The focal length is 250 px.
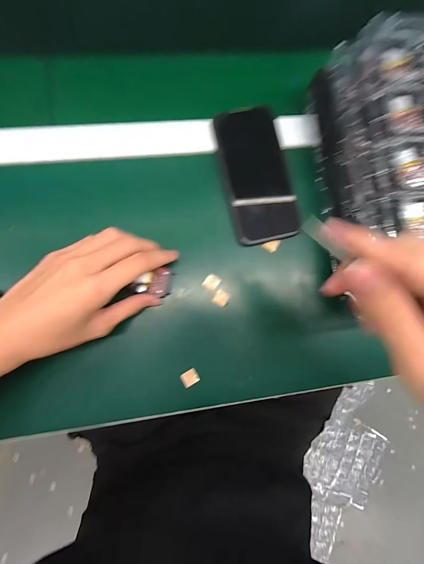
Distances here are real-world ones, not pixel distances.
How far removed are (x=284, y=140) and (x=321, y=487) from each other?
1.15m

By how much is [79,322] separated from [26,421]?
0.15 meters

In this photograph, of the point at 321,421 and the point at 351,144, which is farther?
the point at 321,421

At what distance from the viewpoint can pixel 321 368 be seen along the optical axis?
1.202 ft

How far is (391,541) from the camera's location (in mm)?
949

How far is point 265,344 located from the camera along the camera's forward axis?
1.347ft

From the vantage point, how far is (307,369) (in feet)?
1.24

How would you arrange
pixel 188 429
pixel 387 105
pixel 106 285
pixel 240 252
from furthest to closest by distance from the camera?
pixel 188 429 → pixel 240 252 → pixel 387 105 → pixel 106 285

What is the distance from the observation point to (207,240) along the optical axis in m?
0.41

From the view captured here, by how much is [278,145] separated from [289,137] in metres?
0.01

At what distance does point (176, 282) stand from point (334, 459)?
978 mm

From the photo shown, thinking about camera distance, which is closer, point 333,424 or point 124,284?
point 124,284

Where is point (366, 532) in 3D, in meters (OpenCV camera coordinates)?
(0.606, 0.985, 1.001)

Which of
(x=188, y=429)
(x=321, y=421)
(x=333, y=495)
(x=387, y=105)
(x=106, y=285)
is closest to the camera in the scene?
(x=106, y=285)

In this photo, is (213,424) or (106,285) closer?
(106,285)

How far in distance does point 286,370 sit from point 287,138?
320 mm

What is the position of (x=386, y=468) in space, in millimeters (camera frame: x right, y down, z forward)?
(684, 730, 997)

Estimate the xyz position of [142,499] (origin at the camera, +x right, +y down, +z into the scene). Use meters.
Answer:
(-0.108, 0.341, 0.399)

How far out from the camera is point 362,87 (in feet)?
0.86

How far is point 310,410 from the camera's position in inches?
21.12

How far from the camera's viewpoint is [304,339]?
0.39m

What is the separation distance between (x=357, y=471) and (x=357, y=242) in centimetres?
117.2

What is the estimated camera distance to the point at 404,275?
133 millimetres
